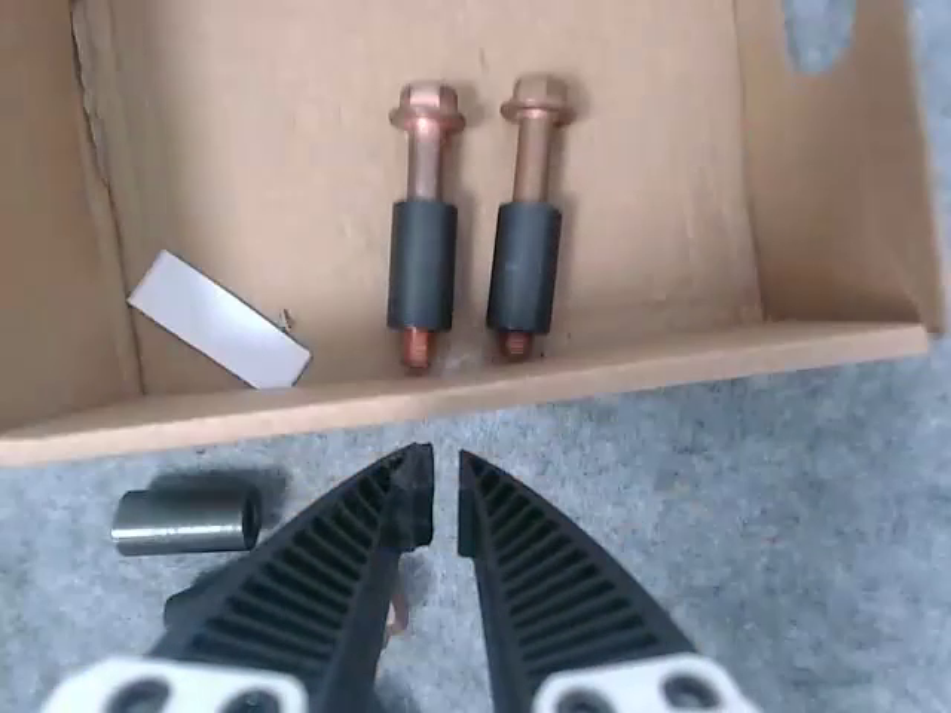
Query: How wide is the white slip at (219, 320) where the fingers would close on it? Give it in centimetres. Digits only.
Result: 1.9
Query: Actual length of the white slip at (219, 320), please. Give it in centimetres. Digits only.
Result: 5.1
Query: Could you tell me how far apart the box at (445, 398) and the white slip at (219, 320) really are? Give it in centimetres. Digits only.
Result: 9.3
